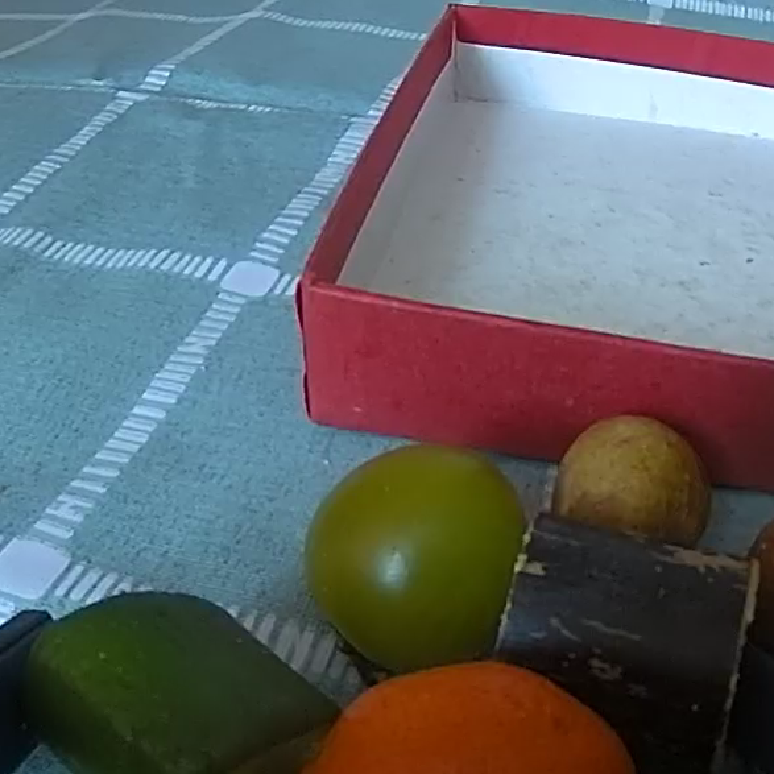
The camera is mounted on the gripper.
Operator: From the point of view of a person staring straight into this camera, is the yellow-green fruit at <629, 474> toward their right or left?
Robot: Left.
Operator: Would choosing the smooth green round fruit at <417, 539> be an error if the request was for whichever of the smooth green round fruit at <417, 539> and the yellow-green fruit at <629, 474> is further right in the image?
Robot: Yes.
